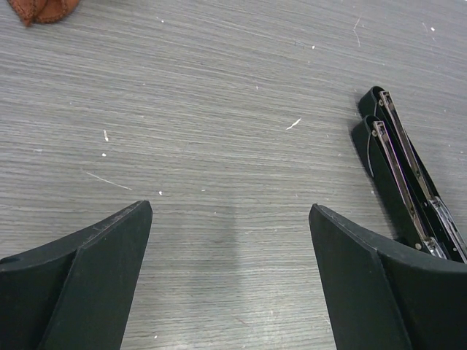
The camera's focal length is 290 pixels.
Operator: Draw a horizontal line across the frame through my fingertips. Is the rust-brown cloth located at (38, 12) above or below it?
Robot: above
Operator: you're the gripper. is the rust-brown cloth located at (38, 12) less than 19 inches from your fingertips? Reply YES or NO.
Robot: YES
